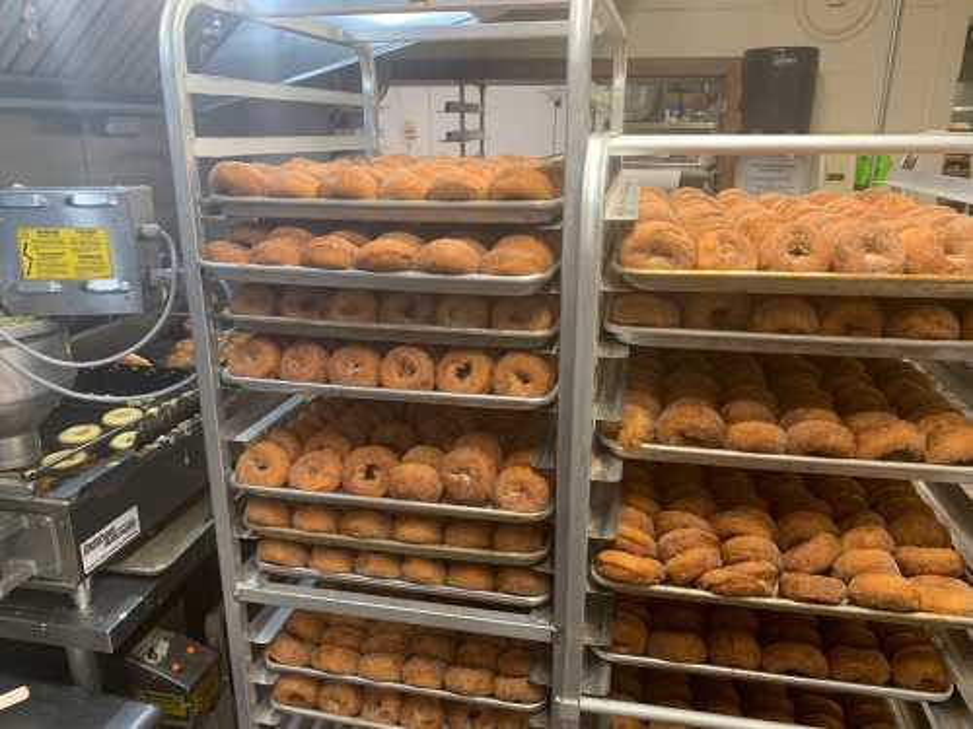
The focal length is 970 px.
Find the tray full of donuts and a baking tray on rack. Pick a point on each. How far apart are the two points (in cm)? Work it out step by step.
Tray full of donuts: at (392, 187), depth ~ 122.3 cm
Baking tray on rack: at (771, 679), depth ~ 122.5 cm
Gap in the image plane ~ 78.7 cm
Depth gap = 122.5 - 122.3 = 0.2 cm
Straight-line distance = sqrt(gap in the image plane**2 + depth gap**2) = sqrt(78.7**2 + 0.2**2) = 78.7 cm
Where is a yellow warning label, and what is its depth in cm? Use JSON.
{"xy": [65, 253], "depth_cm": 135.3}
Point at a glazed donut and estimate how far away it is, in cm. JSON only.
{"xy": [656, 247], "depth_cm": 113.2}
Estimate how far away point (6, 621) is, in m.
1.330
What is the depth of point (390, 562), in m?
1.356
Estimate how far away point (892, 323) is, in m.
1.131
